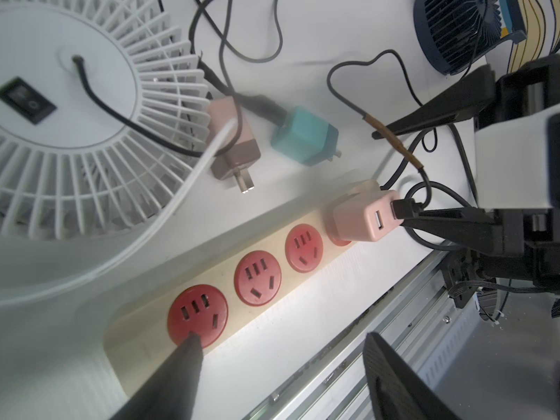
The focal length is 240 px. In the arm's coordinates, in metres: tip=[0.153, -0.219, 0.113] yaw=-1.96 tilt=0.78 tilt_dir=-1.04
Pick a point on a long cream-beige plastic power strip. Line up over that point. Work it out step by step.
Long cream-beige plastic power strip: at (139, 346)
Where the gripper would land: (224, 301)
Error right in the picture ≈ -0.049 m
Error up in the picture ≈ -0.018 m
Picture right, in the arm's axes = (cos(yaw), sin(yaw)) = (cos(-1.96), sin(-1.96)) = (-0.379, -0.925)
Picture up, in the arm's axes = (-sin(yaw), cos(yaw)) = (0.925, -0.379)
Move = error right × picture right + error up × picture up = -0.049 × (-0.379, -0.925) + (-0.018) × (0.925, -0.379) = (0.002, 0.052) m
Goal = tip + move = (0.153, -0.219) + (0.002, 0.052) = (0.155, -0.167) m
Distance to move = √(0.002² + 0.052²) = 0.052 m
Lined up before the move (within 0.02 m)? 0.052 ≥ 0.02, so no
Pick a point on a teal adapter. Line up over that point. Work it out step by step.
Teal adapter: at (307, 137)
Where the gripper would land: (224, 301)
Error right in the picture ≈ 0.061 m
Error up in the picture ≈ 0.117 m
Picture right, in the arm's axes = (cos(yaw), sin(yaw)) = (cos(-1.96), sin(-1.96)) = (-0.379, -0.925)
Picture up, in the arm's axes = (-sin(yaw), cos(yaw)) = (0.925, -0.379)
Move = error right × picture right + error up × picture up = 0.061 × (-0.379, -0.925) + 0.117 × (0.925, -0.379) = (0.085, -0.101) m
Goal = tip + move = (0.153, -0.219) + (0.085, -0.101) = (0.238, -0.320) m
Distance to move = √(0.085² + (-0.101)²) = 0.132 m
Lined up before the move (within 0.02 m)? 0.132 ≥ 0.02, so no
